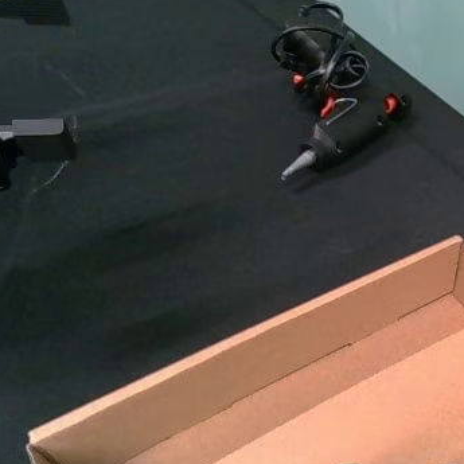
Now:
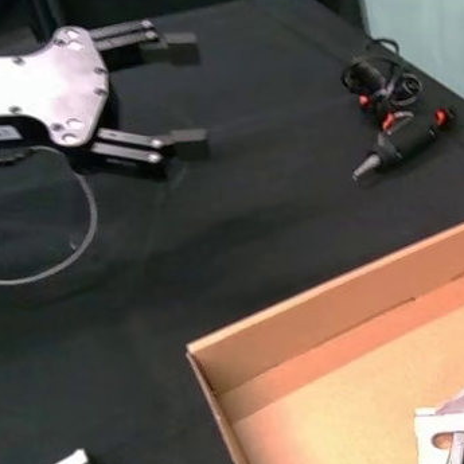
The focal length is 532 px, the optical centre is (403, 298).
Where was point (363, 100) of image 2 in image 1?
[298, 79]
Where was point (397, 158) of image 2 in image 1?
[336, 154]
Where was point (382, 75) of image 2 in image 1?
[322, 50]
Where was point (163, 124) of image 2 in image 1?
[48, 94]
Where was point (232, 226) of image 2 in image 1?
[123, 236]
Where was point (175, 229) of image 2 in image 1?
[46, 238]
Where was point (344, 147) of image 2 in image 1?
[274, 135]
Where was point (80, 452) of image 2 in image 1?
out of view
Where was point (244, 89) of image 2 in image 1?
[153, 54]
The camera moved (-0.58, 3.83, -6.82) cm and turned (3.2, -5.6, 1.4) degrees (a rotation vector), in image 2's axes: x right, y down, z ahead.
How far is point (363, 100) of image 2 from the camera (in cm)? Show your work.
In image 1: (298, 79)
Lens distortion: small
Corrected for the turn = (298, 79) rotated by (-3.2, 5.6, -1.4) degrees = (348, 118)
Shift in y = 118 - 100 = 18 px
Pixels from centre = 118 - 298 = -180 px
Depth = (focal length * move down - pixels from centre * move ahead) / shift = (532 * 3.83 - (-180) * (-6.82)) / 18 = (2037.56 - 1227.6) / 18 = 809.96 / 18 = 45.0 cm
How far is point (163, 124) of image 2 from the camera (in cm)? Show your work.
In image 1: (48, 94)
Lens distortion: too large to triangulate
Depth by eye ≈ 48.7 cm
